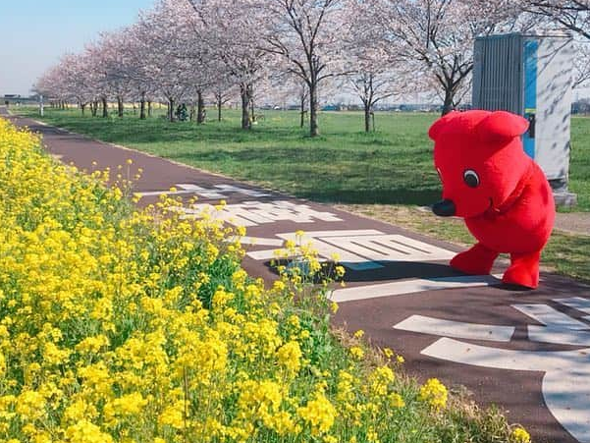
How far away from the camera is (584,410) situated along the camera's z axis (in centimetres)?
411

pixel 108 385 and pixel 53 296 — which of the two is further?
pixel 53 296

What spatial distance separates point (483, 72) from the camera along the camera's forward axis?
11548mm

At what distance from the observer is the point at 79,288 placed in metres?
4.26

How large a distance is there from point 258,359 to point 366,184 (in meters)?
11.1

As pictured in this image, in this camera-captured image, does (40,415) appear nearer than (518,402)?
Yes

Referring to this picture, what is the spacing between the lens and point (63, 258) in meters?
4.81

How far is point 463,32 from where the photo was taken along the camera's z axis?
74.3 feet

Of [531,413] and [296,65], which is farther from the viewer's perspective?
[296,65]

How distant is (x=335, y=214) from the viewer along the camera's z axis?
1087 centimetres

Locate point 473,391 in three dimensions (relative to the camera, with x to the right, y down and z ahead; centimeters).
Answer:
(118, 112, 439)

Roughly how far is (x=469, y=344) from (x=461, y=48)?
18.7 m

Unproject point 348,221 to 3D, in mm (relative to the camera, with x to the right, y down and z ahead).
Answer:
(836, -2, 10259)

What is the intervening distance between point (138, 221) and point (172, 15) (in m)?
35.0

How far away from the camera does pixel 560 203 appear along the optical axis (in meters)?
11.5

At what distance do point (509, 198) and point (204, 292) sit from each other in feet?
10.3

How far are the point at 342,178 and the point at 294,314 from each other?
10.8m

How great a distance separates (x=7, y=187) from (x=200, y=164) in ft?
32.5

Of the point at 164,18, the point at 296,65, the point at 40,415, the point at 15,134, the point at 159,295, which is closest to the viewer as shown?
the point at 40,415

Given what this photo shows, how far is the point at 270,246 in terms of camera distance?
8.57m

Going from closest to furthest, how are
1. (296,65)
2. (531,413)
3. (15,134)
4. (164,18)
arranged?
1. (531,413)
2. (15,134)
3. (296,65)
4. (164,18)

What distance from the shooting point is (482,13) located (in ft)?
52.0

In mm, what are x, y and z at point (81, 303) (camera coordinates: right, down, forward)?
(-1339, 511, 4294)
